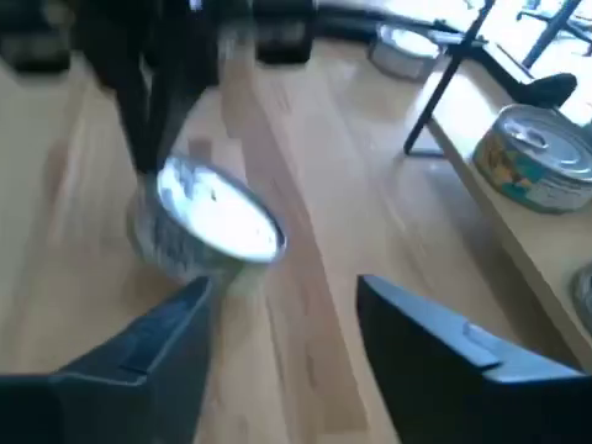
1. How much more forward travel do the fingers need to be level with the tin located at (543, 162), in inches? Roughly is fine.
That'd be 6 in.
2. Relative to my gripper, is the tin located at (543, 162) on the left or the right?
Right.
